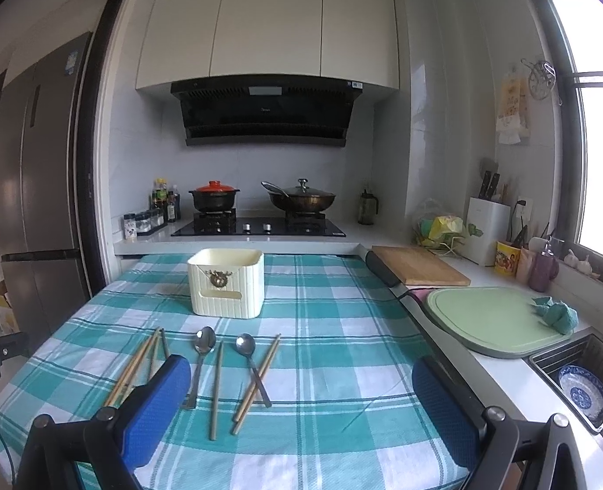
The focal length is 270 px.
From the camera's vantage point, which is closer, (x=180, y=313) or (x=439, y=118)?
(x=180, y=313)

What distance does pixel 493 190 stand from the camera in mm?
815

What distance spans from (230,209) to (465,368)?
1166mm

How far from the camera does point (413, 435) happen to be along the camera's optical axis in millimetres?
271

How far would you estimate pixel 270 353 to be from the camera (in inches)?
17.90

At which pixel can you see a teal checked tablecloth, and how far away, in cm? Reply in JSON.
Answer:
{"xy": [327, 367], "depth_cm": 42.4}

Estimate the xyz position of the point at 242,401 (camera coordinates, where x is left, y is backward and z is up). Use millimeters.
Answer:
(88, -338, -227)

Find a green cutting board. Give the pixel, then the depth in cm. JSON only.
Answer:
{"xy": [489, 319], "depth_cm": 43.9}

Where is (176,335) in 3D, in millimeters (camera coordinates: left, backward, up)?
(259, -488, -180)

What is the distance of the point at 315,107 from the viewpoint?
1264 mm

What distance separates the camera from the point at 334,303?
2.180ft

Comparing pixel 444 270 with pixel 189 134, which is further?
pixel 189 134

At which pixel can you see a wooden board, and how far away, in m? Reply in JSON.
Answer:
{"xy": [419, 265], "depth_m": 0.744}

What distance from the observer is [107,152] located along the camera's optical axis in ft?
2.749

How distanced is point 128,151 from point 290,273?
959 mm

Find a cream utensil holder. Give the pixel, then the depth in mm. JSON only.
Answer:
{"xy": [226, 286], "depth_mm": 552}

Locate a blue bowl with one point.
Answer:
(585, 389)

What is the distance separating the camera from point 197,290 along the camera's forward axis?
55.8 cm

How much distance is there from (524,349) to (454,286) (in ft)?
1.013

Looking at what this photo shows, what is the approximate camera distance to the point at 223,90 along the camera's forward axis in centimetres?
108.5

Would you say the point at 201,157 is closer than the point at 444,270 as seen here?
No

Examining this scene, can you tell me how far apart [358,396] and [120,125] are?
129.6 centimetres
